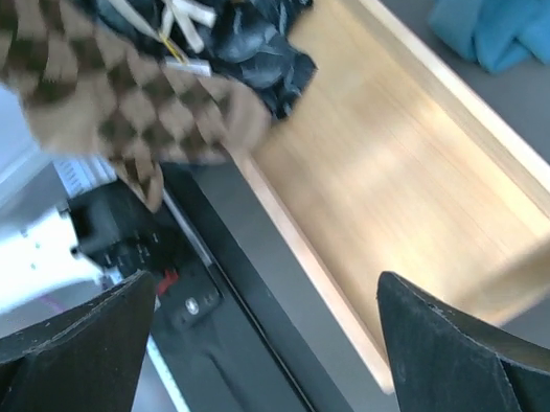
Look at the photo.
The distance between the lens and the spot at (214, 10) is 50.7 cm.
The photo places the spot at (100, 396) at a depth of 9.9 cm.
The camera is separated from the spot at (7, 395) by 6.4 cm.
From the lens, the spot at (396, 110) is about 47.3 cm away.
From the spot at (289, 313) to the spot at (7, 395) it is 40.4 cm.
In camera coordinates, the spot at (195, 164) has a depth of 54.5 cm.
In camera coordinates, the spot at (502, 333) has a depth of 9.0 cm.
